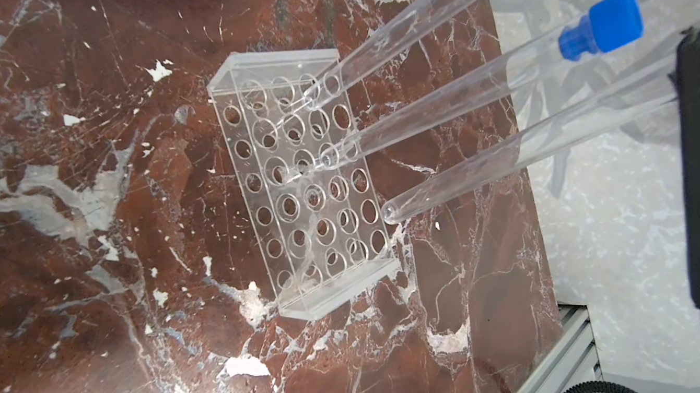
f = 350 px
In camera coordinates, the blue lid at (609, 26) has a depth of 113 mm.
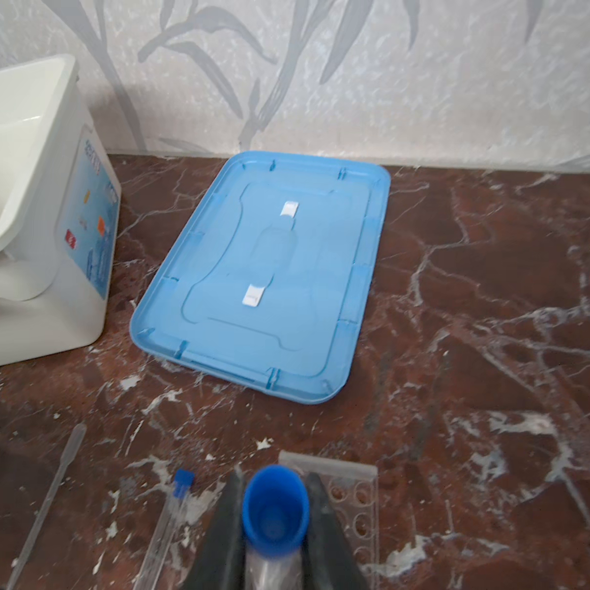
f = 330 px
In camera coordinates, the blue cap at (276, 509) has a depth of 77 mm.
